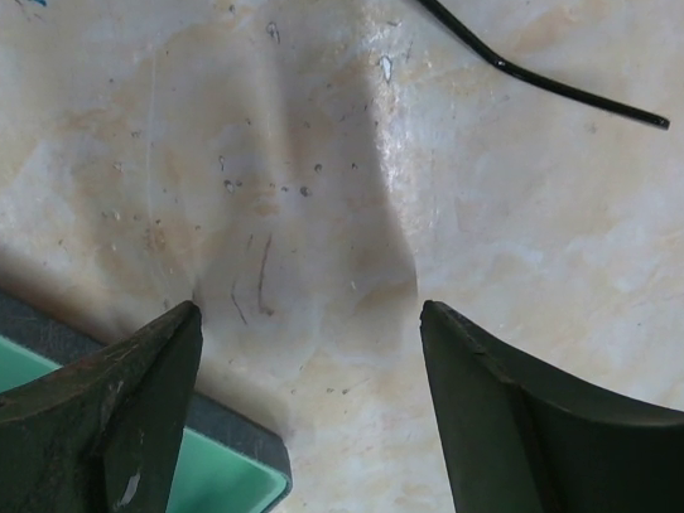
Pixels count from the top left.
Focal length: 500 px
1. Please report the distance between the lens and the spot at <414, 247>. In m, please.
0.154
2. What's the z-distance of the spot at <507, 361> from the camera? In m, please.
0.098
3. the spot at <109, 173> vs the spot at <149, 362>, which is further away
spot at <109, 173>
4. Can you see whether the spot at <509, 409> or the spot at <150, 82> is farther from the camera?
spot at <150, 82>
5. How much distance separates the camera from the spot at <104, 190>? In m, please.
0.129
